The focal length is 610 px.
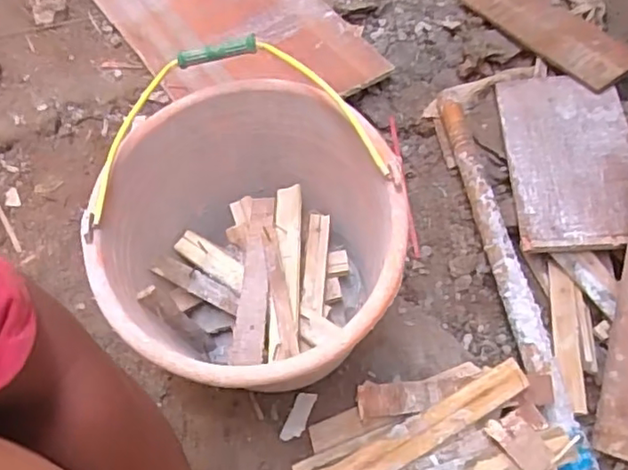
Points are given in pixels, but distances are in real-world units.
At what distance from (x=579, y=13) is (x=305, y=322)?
754 millimetres

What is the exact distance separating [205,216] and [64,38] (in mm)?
554

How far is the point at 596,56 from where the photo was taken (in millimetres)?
931

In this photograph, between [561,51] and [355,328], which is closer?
[355,328]

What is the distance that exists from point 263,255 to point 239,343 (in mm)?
100

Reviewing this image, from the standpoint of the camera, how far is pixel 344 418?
66.3cm

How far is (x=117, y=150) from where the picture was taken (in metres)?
0.621

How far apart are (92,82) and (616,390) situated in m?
0.857

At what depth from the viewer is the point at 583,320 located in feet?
2.426

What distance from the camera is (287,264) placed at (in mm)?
664

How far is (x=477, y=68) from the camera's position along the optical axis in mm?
979

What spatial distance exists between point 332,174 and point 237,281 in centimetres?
16.0

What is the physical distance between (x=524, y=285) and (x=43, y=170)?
0.676m

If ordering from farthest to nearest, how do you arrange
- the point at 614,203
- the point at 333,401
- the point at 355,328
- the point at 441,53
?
1. the point at 441,53
2. the point at 614,203
3. the point at 333,401
4. the point at 355,328

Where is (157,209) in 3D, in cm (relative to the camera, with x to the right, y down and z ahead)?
(-18.0, -3.0, 69.5)

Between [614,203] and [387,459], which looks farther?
[614,203]

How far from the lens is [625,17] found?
39.12 inches

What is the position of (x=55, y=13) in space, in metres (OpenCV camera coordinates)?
(-0.462, -0.396, 1.069)

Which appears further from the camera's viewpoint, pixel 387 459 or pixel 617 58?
pixel 617 58

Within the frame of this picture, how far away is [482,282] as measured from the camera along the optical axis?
80.3cm

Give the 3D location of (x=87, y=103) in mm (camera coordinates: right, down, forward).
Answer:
(-349, -203, 925)

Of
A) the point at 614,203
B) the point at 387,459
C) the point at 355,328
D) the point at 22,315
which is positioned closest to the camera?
the point at 22,315

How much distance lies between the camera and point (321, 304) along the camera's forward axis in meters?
0.679
